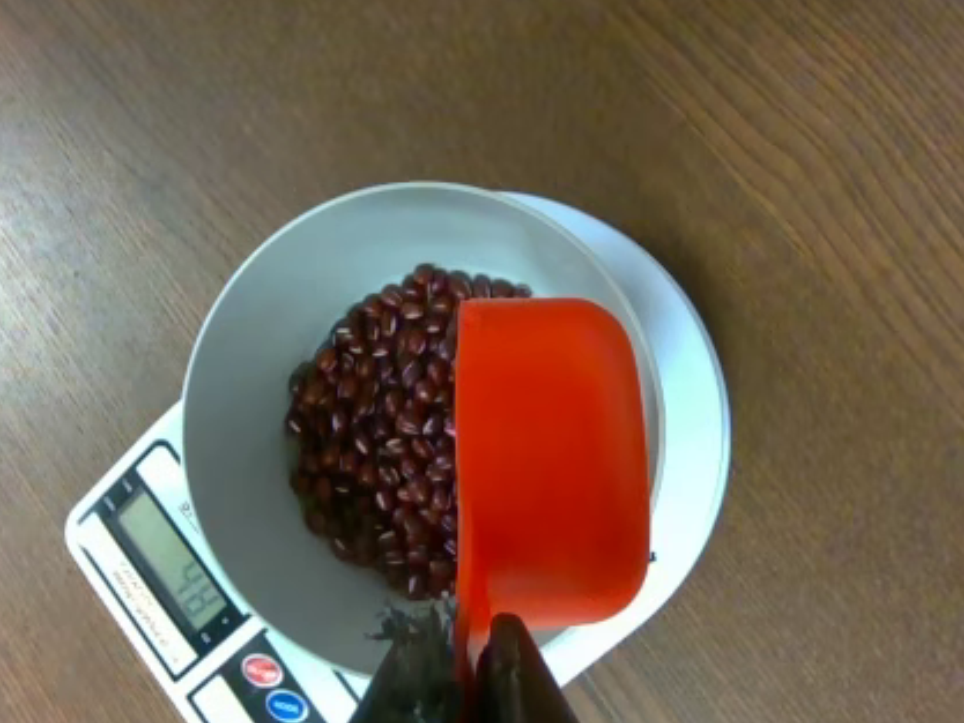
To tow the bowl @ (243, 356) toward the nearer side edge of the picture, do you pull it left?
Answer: yes
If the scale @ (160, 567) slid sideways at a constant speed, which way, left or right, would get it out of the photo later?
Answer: right
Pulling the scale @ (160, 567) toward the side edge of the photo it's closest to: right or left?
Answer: left
